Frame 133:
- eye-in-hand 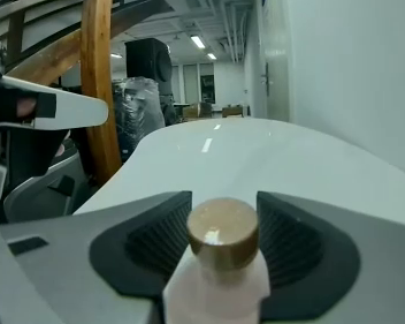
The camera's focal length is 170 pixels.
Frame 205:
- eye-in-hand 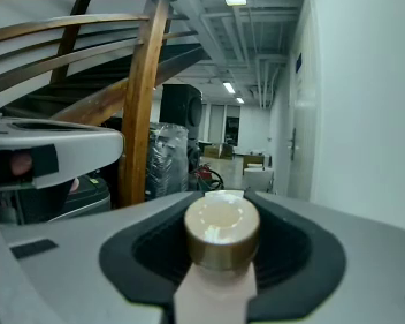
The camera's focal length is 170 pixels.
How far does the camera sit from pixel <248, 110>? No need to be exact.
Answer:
approximately 4.3m
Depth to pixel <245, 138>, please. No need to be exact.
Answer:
approximately 4.4m
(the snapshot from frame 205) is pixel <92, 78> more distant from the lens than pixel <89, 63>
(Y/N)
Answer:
N
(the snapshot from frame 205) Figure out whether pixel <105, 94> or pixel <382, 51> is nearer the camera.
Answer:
pixel <382, 51>
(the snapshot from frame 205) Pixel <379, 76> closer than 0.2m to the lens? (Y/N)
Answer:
N
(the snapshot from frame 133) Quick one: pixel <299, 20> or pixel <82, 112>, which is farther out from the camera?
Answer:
pixel <299, 20>
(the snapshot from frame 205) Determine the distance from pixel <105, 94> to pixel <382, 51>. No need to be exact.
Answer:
approximately 1.3m
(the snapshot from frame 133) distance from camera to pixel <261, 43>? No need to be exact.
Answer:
approximately 1.4m
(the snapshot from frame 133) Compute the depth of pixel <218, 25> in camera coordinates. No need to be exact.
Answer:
approximately 2.5m
